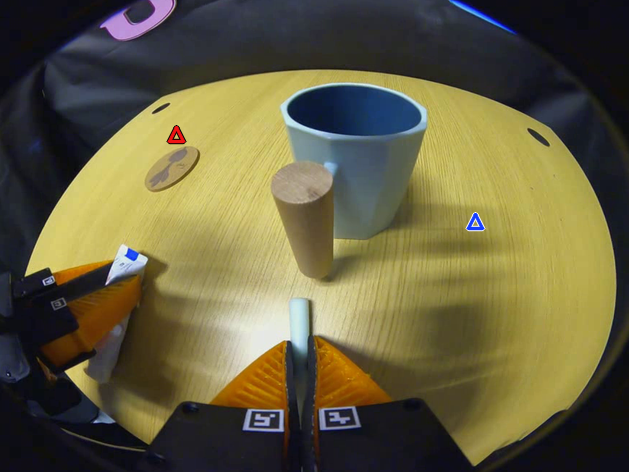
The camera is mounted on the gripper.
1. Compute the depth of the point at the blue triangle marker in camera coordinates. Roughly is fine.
166 mm
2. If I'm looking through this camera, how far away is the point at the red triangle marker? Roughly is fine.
301 mm
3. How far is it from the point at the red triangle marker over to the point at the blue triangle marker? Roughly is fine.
425 mm
